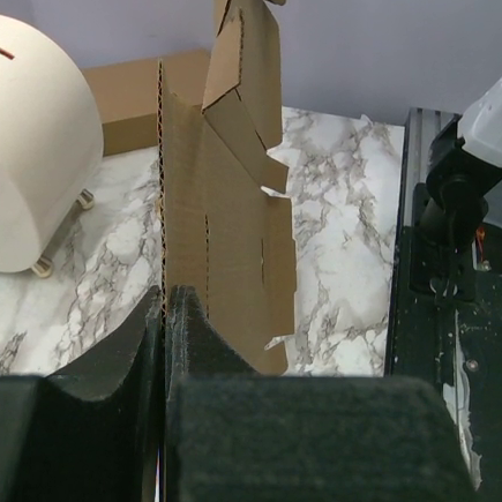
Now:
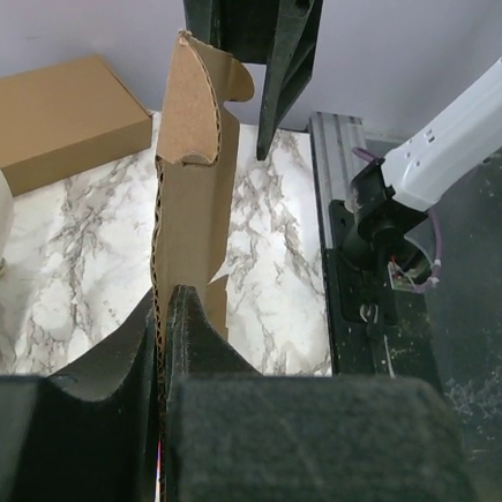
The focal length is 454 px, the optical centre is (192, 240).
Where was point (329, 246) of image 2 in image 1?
[407, 224]
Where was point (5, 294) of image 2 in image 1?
[87, 224]
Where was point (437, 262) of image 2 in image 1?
out of view
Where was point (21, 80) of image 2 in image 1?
[136, 64]
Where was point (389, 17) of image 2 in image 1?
[496, 1]
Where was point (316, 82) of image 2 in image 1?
[415, 75]
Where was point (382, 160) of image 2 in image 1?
[461, 119]
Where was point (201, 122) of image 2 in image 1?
moved
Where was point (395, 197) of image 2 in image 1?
[465, 147]
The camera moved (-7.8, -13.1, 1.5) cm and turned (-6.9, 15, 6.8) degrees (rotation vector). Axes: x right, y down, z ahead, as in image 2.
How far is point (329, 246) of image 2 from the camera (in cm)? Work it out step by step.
In image 1: (407, 224)
Lens distortion: small
Corrected for the turn = (407, 224) rotated by (6.9, -15, -6.8) degrees = (271, 155)
Parallax in y = 155 − 246 = -91 px
Pixels from centre = 155 − 240 = -85 px
Depth = (focal length × move down − pixels from centre × move ahead) / parallax = (454 × (-13.1) − (-85) × 1.5) / (-91) = (-5947.4 − (-127.5)) / (-91) = -5819.9 / (-91) = 64.0 cm
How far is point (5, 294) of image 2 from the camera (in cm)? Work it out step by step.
In image 1: (87, 224)
Lens distortion: small
Corrected for the turn = (87, 224) rotated by (6.9, -15, -6.8) degrees = (-56, 186)
Parallax in y = 186 − 294 = -108 px
Pixels from centre = 186 − 240 = -54 px
Depth = (focal length × move down − pixels from centre × move ahead) / parallax = (454 × (-13.1) − (-54) × 1.5) / (-108) = (-5947.4 − (-81)) / (-108) = -5866.4 / (-108) = 54.3 cm
